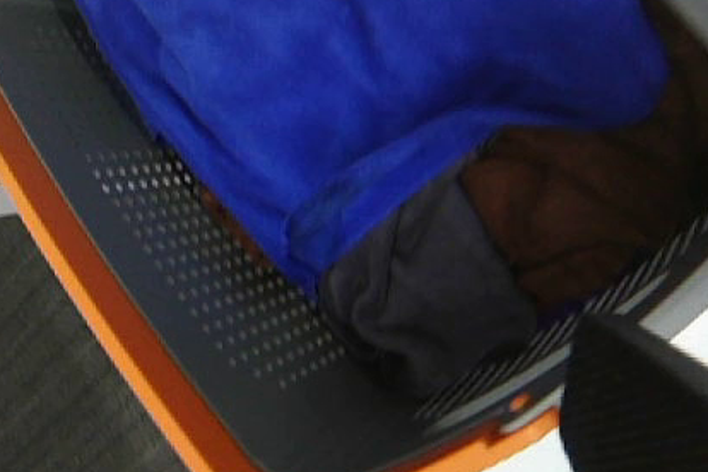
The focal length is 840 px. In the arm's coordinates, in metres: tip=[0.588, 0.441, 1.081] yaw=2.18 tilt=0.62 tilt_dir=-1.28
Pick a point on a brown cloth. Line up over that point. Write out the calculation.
Brown cloth: at (595, 192)
Going straight down, the gripper lands at: (615, 130)
Error right in the picture ≈ -0.004 m
Error up in the picture ≈ -0.027 m
Picture right, in the arm's axes = (cos(yaw), sin(yaw)) = (cos(2.18), sin(2.18)) = (-0.572, 0.820)
Picture up, in the arm's axes = (-sin(yaw), cos(yaw)) = (-0.820, -0.572)
Move = error right · picture right + error up · picture up = -0.004 · (-0.572, 0.820) + (-0.027) · (-0.820, -0.572) = (0.024, 0.012) m
Goal = tip + move = (0.588, 0.441) + (0.024, 0.012) = (0.612, 0.453) m
Length of the move = √(0.024² + 0.012²) = 0.027 m
Lined up before moving (within 0.02 m)? 0.027 ≥ 0.02, so no
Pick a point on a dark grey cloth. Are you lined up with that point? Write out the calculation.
Dark grey cloth: at (424, 298)
Going straight down, the gripper lands at: (615, 130)
Error right in the picture ≈ -0.069 m
Error up in the picture ≈ -0.083 m
Picture right, in the arm's axes = (cos(yaw), sin(yaw)) = (cos(2.18), sin(2.18)) = (-0.572, 0.820)
Picture up, in the arm's axes = (-sin(yaw), cos(yaw)) = (-0.820, -0.572)
Move = error right · picture right + error up · picture up = -0.069 · (-0.572, 0.820) + (-0.083) · (-0.820, -0.572) = (0.108, -0.009) m
Goal = tip + move = (0.588, 0.441) + (0.108, -0.009) = (0.696, 0.432) m
Length of the move = √(0.108² + (-0.009)²) = 0.108 m
Lined up (within 0.02 m)? 0.108 ≥ 0.02, so no
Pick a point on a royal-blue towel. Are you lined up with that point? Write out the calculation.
Royal-blue towel: at (354, 7)
Going straight down, the gripper lands at: (615, 130)
Error right in the picture ≈ -0.115 m
Error up in the picture ≈ 0.052 m
Picture right, in the arm's axes = (cos(yaw), sin(yaw)) = (cos(2.18), sin(2.18)) = (-0.572, 0.820)
Picture up, in the arm's axes = (-sin(yaw), cos(yaw)) = (-0.820, -0.572)
Move = error right · picture right + error up · picture up = -0.115 · (-0.572, 0.820) + 0.052 · (-0.820, -0.572) = (0.023, -0.124) m
Goal = tip + move = (0.588, 0.441) + (0.023, -0.124) = (0.611, 0.317) m
Length of the move = √(0.023² + (-0.124)²) = 0.126 m
Lined up (within 0.02 m)? 0.126 ≥ 0.02, so no
